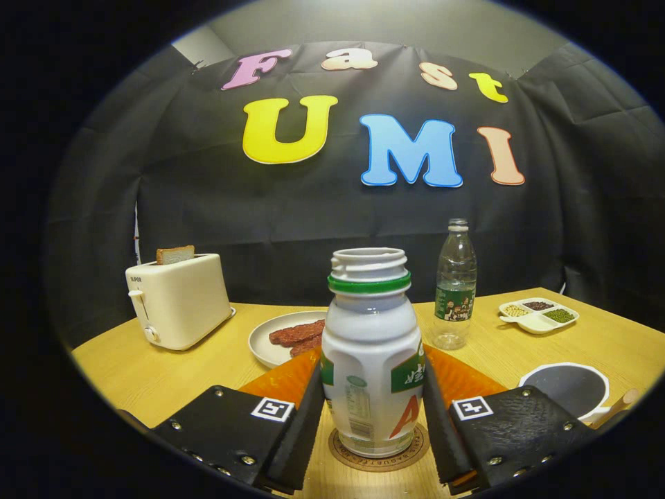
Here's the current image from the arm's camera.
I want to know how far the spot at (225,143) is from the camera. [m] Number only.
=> 0.631
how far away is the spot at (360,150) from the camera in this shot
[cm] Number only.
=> 65.3
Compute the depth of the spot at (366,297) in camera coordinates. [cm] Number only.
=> 9.2
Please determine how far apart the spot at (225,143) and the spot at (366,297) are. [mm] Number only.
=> 796
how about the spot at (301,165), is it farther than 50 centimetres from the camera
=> yes
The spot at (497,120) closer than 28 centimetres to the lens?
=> no
